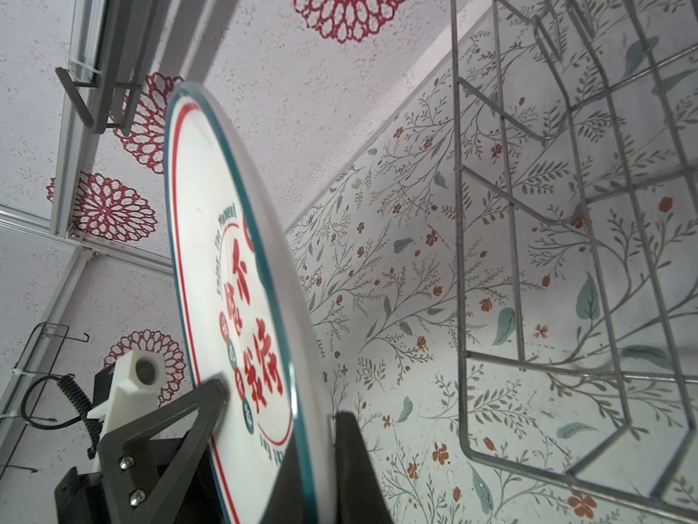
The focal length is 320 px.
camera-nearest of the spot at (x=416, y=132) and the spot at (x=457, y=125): the spot at (x=457, y=125)
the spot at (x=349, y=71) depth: 19.7 inches
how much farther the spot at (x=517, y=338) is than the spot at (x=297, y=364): 7.4 inches
